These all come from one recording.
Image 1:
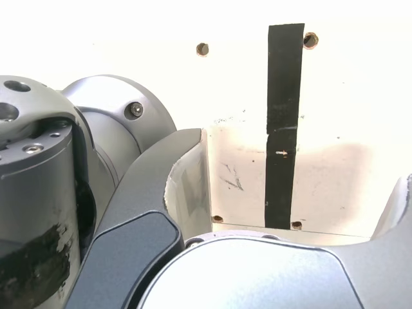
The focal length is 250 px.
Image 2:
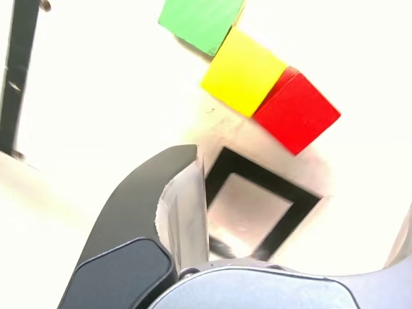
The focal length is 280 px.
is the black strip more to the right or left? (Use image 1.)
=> right
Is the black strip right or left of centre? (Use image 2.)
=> left
